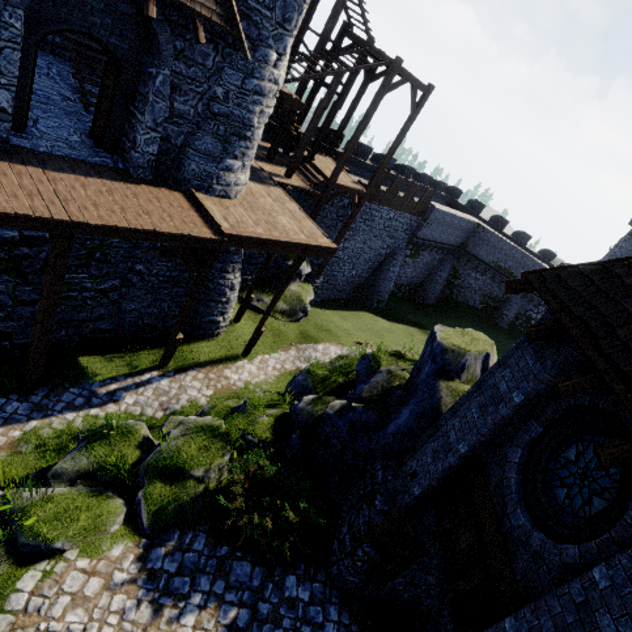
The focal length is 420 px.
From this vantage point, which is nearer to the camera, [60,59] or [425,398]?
[425,398]

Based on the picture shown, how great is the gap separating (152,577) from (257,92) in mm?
12892

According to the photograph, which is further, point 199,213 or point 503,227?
point 503,227

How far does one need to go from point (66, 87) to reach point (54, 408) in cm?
1072

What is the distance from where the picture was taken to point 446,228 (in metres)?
33.4

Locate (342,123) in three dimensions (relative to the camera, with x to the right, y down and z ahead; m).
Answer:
(1.64, -10.93, 24.49)

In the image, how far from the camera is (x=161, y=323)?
16.3 metres

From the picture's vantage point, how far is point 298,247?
15.0 meters

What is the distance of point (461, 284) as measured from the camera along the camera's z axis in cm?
3968

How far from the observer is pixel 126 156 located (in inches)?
512

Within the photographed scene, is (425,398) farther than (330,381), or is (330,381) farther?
(330,381)

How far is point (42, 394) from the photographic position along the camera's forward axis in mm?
12817

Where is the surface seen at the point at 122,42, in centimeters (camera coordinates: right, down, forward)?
(-483, -690, 1152)

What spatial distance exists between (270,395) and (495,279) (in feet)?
107

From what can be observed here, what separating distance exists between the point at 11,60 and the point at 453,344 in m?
11.7

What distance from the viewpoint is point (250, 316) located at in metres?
21.4

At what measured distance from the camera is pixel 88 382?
13.8 m

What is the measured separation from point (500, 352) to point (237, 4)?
30.7 meters

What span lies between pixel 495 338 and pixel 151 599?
34757 millimetres

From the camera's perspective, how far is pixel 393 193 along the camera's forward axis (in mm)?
26879

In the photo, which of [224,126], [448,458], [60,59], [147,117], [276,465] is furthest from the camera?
[60,59]

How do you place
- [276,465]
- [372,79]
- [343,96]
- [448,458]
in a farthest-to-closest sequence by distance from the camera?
[372,79] → [343,96] → [276,465] → [448,458]

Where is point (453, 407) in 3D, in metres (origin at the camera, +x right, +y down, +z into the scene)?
(3.06, 2.03, 8.90)
